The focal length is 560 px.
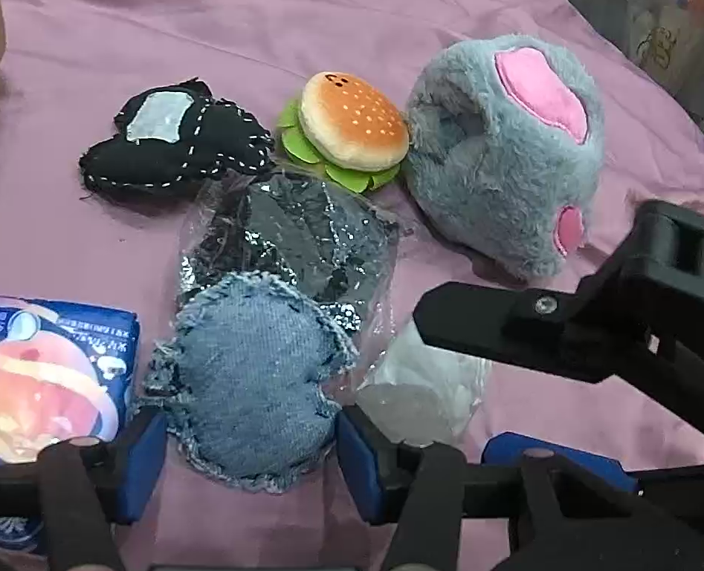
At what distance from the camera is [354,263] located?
0.544ft

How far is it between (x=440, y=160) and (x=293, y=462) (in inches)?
5.01

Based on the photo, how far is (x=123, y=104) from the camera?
202mm

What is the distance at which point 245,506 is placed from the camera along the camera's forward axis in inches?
5.73

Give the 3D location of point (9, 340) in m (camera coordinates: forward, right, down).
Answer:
(0.123, -0.088, 0.015)

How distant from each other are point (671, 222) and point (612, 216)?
0.711 ft

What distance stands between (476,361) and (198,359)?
0.08 meters

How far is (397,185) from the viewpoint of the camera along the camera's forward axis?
228 millimetres

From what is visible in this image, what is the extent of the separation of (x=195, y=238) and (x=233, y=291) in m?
0.04

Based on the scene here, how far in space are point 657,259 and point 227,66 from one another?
0.689 feet

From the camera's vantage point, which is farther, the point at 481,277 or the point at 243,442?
the point at 481,277

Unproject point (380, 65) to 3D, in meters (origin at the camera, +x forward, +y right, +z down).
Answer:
(0.271, 0.017, -0.113)

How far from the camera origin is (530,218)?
19.3cm

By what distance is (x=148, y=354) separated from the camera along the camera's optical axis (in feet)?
0.51

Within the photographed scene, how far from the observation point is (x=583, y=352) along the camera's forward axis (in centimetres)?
10.1

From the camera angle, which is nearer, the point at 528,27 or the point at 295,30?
the point at 295,30

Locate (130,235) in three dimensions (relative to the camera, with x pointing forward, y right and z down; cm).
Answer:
(17.5, -7.4, -1.7)

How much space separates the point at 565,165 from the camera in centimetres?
18.7

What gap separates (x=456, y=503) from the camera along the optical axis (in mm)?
81

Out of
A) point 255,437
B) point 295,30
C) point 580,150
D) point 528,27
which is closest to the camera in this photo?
point 255,437

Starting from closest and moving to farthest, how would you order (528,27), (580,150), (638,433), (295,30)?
(580,150) → (638,433) → (295,30) → (528,27)

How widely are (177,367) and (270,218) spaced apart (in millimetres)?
54

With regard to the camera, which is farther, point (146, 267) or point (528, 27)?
point (528, 27)
